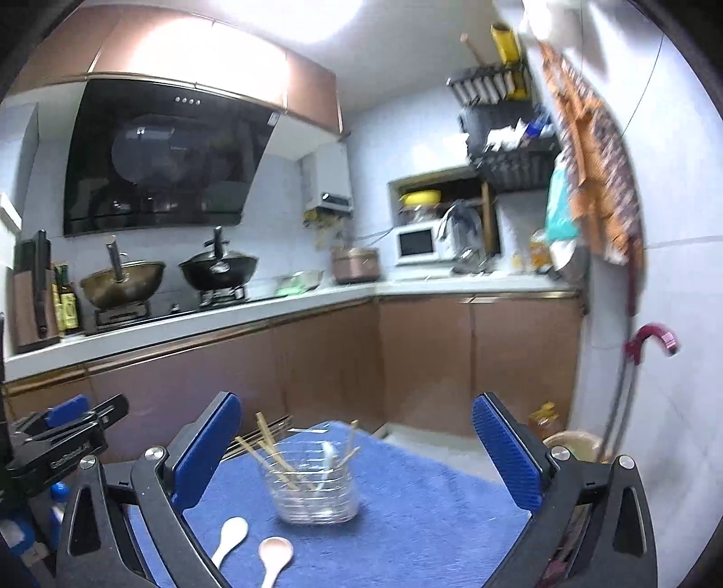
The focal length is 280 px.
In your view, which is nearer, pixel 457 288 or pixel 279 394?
pixel 279 394

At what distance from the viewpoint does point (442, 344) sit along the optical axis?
1.135m

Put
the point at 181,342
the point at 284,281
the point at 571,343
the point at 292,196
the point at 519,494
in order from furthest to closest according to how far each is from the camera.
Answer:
the point at 292,196 → the point at 284,281 → the point at 571,343 → the point at 181,342 → the point at 519,494

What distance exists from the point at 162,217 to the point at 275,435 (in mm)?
989

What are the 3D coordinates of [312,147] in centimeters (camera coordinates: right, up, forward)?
(-26.6, 98.3, 140.9)

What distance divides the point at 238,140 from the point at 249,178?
8.54 inches

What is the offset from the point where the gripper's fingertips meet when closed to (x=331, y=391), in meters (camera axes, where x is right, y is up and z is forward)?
(-0.100, -0.256, 0.912)

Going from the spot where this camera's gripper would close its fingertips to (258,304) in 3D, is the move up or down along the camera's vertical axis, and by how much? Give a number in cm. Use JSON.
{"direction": "up", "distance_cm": 6.6}

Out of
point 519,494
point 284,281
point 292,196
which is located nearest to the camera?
point 519,494

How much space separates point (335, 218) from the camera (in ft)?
5.867

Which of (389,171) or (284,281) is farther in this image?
(389,171)

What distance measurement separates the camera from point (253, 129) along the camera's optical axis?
929mm

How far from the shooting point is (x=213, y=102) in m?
0.717

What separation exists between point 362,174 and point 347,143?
12.80 inches

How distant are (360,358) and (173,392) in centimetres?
78.7

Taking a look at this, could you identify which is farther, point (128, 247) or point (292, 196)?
point (292, 196)

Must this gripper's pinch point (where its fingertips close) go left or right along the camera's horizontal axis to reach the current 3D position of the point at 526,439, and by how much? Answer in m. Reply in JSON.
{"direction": "right", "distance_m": 0.058}

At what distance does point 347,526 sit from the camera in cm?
36.0

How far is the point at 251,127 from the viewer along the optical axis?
0.913 meters

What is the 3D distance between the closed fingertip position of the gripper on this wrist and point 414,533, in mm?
376

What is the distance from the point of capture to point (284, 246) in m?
1.543

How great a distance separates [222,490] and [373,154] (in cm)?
202.4

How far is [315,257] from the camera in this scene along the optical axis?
174.3 centimetres

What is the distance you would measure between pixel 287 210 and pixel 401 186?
2.621 ft

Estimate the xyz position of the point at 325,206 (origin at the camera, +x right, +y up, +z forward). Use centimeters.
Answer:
(-19.8, 66.1, 159.9)

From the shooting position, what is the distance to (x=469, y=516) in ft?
1.116

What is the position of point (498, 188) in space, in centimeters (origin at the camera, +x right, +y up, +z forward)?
(77.2, 69.3, 126.8)
